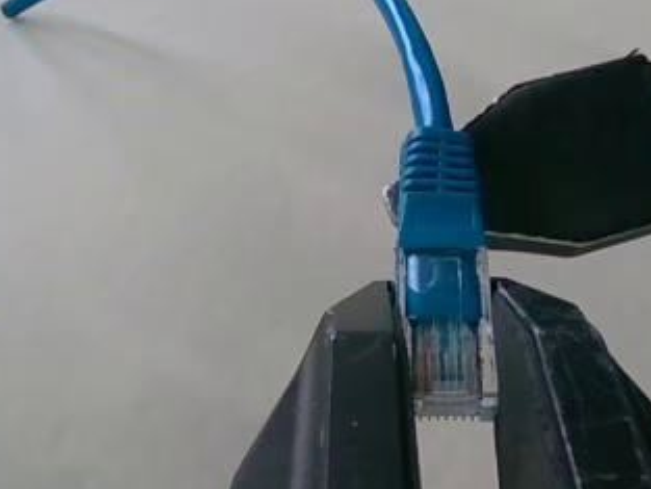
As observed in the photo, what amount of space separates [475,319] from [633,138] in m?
0.05

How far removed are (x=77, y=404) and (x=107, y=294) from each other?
3.0cm

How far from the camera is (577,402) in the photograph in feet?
0.23

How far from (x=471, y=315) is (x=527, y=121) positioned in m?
0.04

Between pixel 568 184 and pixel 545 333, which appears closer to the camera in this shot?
pixel 545 333

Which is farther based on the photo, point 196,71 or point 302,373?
point 196,71

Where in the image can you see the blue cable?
[441,232]

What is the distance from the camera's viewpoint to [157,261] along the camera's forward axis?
0.649 ft

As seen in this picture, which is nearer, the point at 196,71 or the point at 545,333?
the point at 545,333

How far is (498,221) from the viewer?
0.12 meters

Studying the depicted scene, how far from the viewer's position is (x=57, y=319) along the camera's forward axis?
18.1cm

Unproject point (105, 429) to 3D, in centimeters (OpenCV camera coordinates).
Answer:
(-4.3, 3.7, 16.4)

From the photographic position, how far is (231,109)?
0.808 feet

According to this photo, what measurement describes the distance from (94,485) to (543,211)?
97 millimetres

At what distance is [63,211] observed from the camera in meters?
0.21

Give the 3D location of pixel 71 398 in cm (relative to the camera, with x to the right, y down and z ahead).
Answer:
(-5.1, 3.1, 16.8)

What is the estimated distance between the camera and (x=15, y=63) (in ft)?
0.81

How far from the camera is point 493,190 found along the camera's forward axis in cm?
12.2
